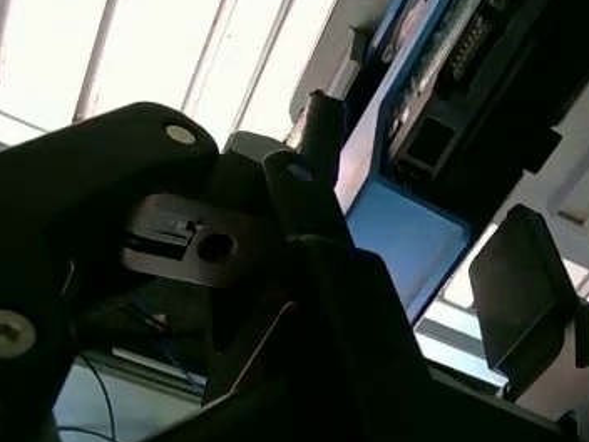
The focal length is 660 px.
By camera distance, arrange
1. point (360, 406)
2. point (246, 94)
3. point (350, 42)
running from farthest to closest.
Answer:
point (246, 94) → point (350, 42) → point (360, 406)

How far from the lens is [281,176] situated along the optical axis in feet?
0.36

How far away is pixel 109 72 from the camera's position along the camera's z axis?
27.7 cm

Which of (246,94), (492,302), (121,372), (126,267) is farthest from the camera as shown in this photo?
(121,372)

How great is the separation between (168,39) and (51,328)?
21.6cm

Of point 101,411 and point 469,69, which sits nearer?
point 469,69

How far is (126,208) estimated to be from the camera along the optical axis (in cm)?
9.6

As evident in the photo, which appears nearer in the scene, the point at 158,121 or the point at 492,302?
the point at 158,121

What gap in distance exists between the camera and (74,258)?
9.1 centimetres

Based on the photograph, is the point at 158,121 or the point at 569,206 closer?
the point at 158,121

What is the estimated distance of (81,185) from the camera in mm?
89

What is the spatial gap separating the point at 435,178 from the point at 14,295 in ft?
0.24

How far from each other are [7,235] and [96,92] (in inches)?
8.57

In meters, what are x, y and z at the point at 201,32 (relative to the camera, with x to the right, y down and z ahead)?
(-0.035, -0.073, 0.263)

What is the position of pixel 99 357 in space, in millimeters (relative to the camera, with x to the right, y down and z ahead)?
(-354, 251, 1257)

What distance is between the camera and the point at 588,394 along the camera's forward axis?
9.0 centimetres

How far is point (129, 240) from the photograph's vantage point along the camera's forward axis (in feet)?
0.33

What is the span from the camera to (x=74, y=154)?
0.09 meters

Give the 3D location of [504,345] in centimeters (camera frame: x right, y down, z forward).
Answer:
(4.2, 2.5, 13.0)

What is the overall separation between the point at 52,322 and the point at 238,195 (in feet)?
0.15

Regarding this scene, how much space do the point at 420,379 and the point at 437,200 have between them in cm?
4.9

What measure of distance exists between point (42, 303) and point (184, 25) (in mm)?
211

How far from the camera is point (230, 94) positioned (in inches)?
10.84
